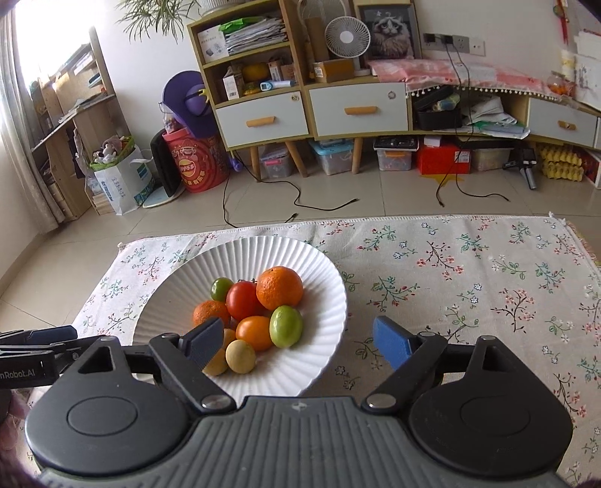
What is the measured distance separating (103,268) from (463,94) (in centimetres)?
168.1

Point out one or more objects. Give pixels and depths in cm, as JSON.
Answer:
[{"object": "floral tablecloth", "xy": [470, 285], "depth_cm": 25.0}, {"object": "white ribbed bowl", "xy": [323, 300], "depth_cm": 23.7}, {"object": "red tomato", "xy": [244, 299], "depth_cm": 24.9}, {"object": "drawer cabinet", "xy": [308, 109], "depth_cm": 95.4}]

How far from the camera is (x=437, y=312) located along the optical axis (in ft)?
0.787

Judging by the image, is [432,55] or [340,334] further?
[432,55]

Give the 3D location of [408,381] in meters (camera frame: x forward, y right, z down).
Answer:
(0.063, 0.028, 0.032)

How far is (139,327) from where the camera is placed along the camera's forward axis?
0.799ft

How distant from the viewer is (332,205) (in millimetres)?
1005

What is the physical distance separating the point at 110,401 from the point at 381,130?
3.637 ft

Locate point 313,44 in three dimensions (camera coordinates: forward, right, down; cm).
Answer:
(86.6, 6.2, -82.6)

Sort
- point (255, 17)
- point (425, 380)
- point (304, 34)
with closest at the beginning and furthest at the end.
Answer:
point (425, 380)
point (255, 17)
point (304, 34)

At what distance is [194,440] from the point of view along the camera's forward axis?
0.040 m

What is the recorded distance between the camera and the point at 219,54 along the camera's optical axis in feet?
2.825

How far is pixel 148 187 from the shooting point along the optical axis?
144.7cm

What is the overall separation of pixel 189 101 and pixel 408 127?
0.924m

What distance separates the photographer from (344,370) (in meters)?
0.219

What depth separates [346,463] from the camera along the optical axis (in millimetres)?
37

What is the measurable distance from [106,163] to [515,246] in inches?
65.14

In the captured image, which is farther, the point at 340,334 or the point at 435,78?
the point at 435,78
